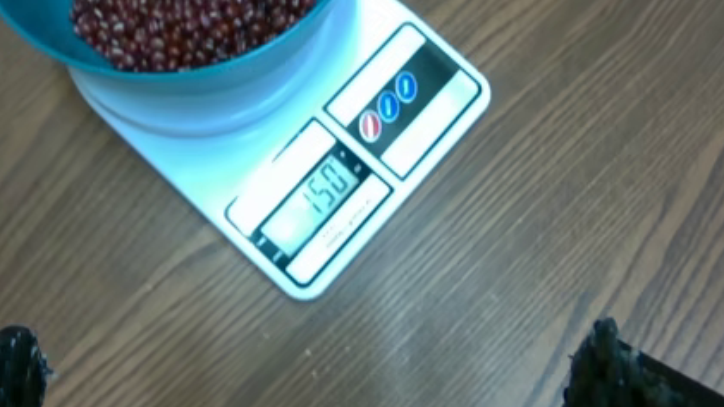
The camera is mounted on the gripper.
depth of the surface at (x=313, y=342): 28 cm
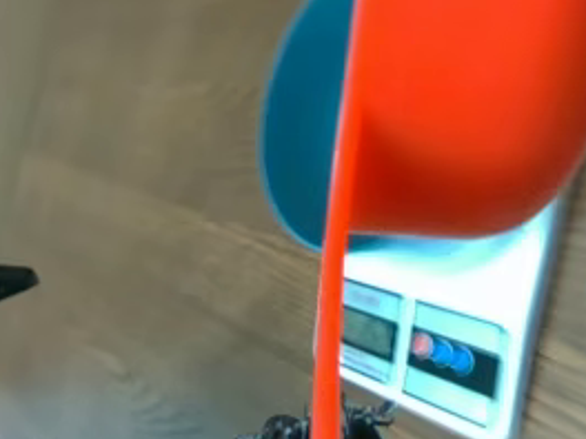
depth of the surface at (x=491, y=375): 37 cm
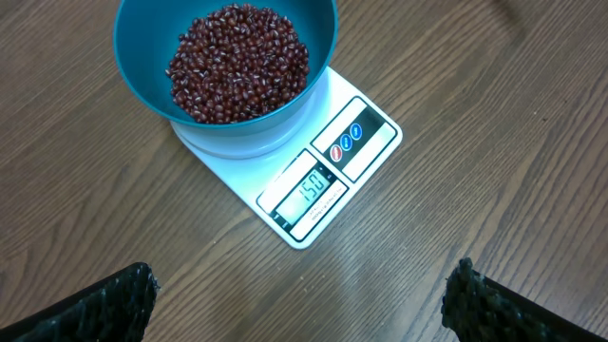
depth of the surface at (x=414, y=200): 29 cm
